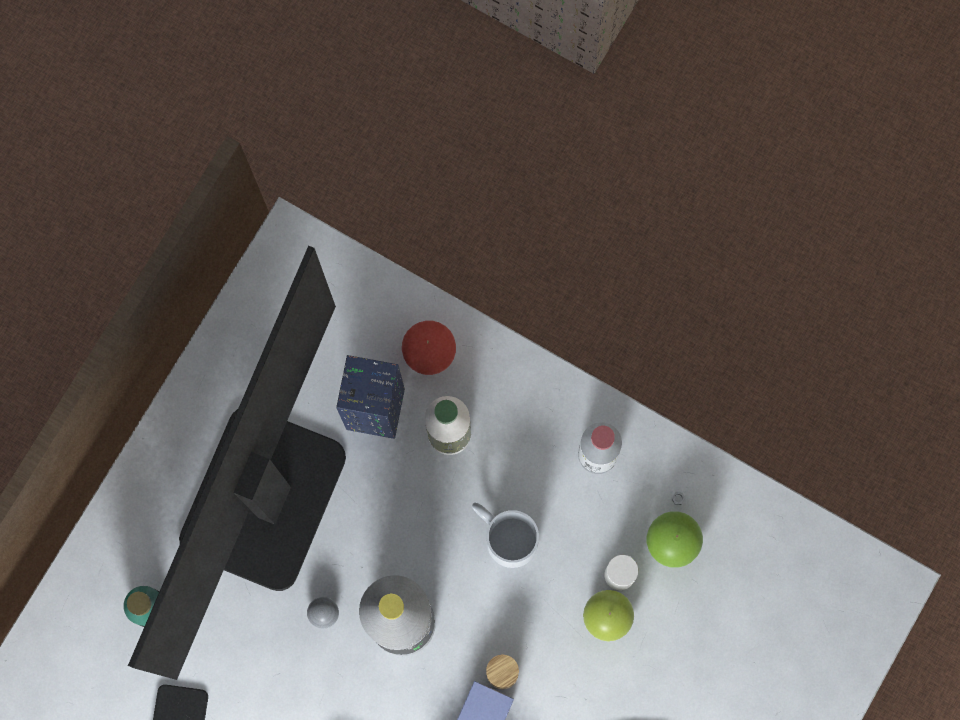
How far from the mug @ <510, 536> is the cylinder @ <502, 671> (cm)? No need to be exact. 19
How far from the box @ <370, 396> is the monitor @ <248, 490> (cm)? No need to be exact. 22
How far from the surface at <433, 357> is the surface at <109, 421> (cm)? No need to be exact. 48
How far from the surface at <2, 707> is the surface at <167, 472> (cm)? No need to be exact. 38
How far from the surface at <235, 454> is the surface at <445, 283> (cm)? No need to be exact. 119
